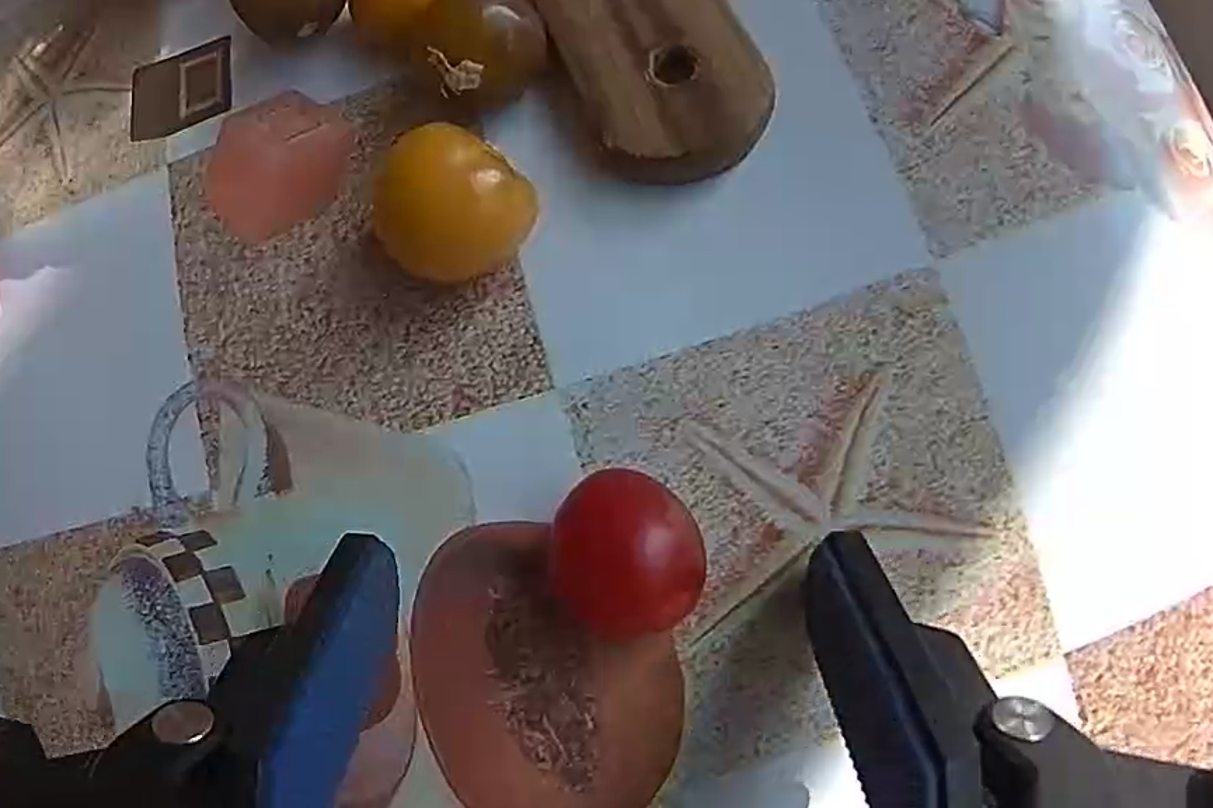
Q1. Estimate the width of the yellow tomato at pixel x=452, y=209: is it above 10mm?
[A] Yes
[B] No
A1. [A]

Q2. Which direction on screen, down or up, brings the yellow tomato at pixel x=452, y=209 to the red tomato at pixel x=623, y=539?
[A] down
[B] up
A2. [A]

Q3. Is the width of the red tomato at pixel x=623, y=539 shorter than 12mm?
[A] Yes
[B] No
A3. [B]

